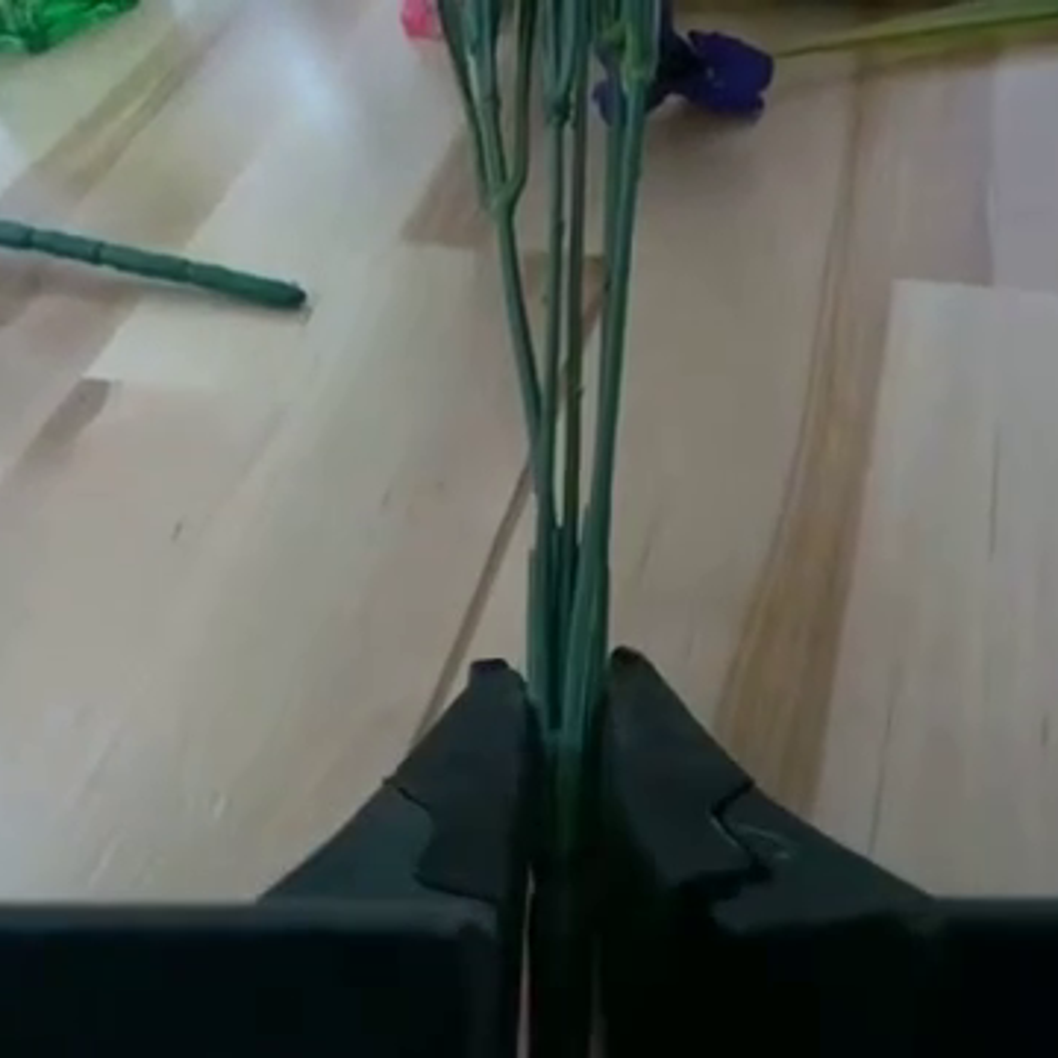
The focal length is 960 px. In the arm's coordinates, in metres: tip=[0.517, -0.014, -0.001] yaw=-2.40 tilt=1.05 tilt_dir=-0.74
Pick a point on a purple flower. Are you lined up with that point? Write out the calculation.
Purple flower: pixel (715, 72)
Where the gripper would land if lowered vertically: (543, 725)
Gap right in the image: about 0.041 m
Gap up in the image: about 0.124 m
Image right, in the arm's axes = (cos(yaw), sin(yaw)) = (cos(-2.40), sin(-2.40)) = (-0.737, -0.675)
Image up, in the arm's axes = (-sin(yaw), cos(yaw)) = (0.675, -0.737)
Move = gap right * image right + gap up * image up = 0.041 * (-0.737, -0.675) + 0.124 * (0.675, -0.737) = (0.053, -0.119) m
Goal = tip + move = (0.517, -0.014) + (0.053, -0.119) = (0.570, -0.133) m
Length of the move = sqrt(0.053^2 + (-0.119)^2) = 0.130 m
Lined up (within 0.02 m)? 0.130 >= 0.02, so no
